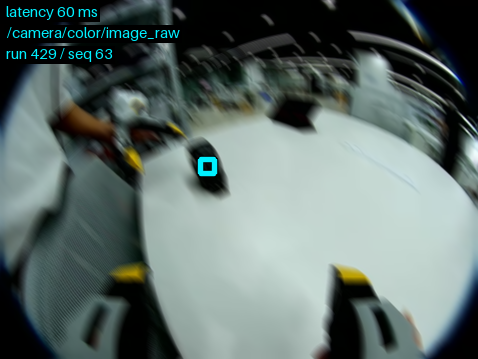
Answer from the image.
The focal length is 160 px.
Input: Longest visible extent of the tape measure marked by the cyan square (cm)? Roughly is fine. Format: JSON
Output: {"value_cm": 11}
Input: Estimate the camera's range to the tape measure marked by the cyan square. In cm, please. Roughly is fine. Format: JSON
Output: {"value_cm": 28}
